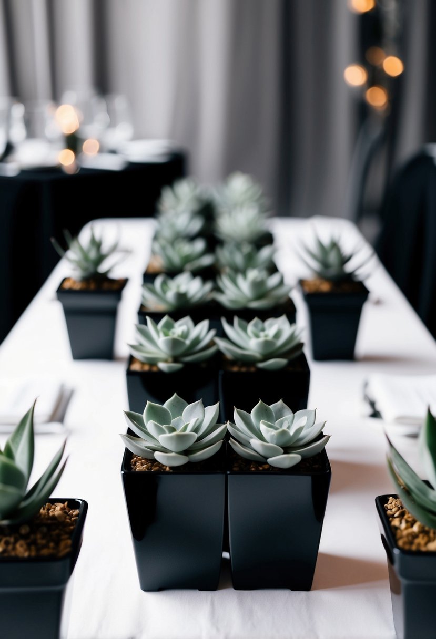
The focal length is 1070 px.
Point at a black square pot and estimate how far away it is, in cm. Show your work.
Position in the image: (276, 524)
Edges: (261, 587), (290, 468)
Span in pixels = √((290 − 261)² + (587 − 468)²) = 122 px
Actual span ≈ 10.4 cm
Depth = focal length × actual span ÷ span in pixels = 1070 × 10.4 ÷ 122 = 91.2 cm
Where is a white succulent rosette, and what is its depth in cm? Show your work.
Position in the image: (175, 431)
Edges: (121, 435), (225, 430)
Span in pixels = √((225 − 121)² + (435 − 430)²) = 104 px
Actual span ≈ 9.1 cm
Depth = focal length × actual span ÷ span in pixels = 1070 × 9.1 ÷ 104 = 93.6 cm
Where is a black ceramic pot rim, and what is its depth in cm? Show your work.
Position in the image: (175, 471)
Edges: (121, 468), (224, 464)
Span in pixels = √((224 − 121)² + (468 − 464)²) = 103 px
Actual span ≈ 8.8 cm
Depth = focal length × actual span ÷ span in pixels = 1070 × 8.8 ÷ 103 = 91.4 cm
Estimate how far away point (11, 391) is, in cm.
124.8
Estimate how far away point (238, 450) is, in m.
0.915
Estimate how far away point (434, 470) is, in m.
0.857
